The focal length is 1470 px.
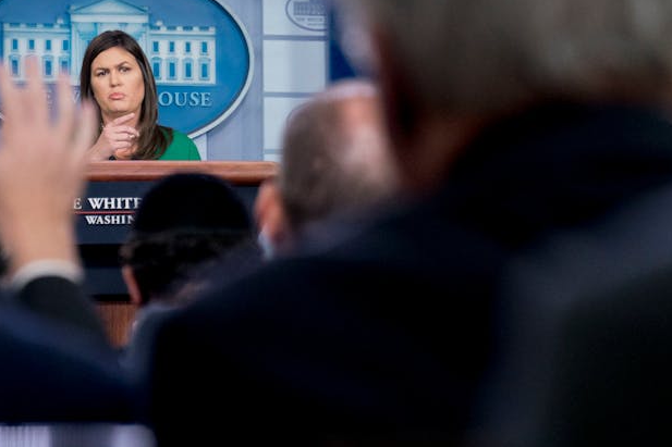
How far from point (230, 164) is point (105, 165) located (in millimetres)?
329

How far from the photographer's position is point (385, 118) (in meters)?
1.03

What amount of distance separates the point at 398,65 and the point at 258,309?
0.72 feet

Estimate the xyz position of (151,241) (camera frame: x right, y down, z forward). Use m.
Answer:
(-0.22, 0.02, 1.86)

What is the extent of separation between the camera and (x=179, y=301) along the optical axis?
65.6 inches

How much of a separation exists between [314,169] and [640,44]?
0.60m

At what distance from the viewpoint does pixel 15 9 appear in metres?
8.03

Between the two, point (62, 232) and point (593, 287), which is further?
point (62, 232)

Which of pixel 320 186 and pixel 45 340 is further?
pixel 320 186

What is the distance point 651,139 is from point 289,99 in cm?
732

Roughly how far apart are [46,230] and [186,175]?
55cm

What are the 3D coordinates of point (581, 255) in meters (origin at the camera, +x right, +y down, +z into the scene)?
(0.10, 0.01, 0.57)

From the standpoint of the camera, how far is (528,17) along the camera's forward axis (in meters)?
0.94

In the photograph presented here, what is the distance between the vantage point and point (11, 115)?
1425 mm

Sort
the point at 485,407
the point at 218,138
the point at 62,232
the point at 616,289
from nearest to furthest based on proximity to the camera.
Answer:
the point at 616,289, the point at 485,407, the point at 62,232, the point at 218,138

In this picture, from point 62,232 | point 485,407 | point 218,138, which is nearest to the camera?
point 485,407

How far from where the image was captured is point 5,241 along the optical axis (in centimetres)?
143

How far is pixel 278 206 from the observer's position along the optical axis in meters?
1.62

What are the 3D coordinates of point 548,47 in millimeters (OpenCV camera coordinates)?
(136, -114, 943)

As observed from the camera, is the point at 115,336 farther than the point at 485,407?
Yes

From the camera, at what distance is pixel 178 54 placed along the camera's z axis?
806 cm

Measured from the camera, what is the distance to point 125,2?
8.05 m
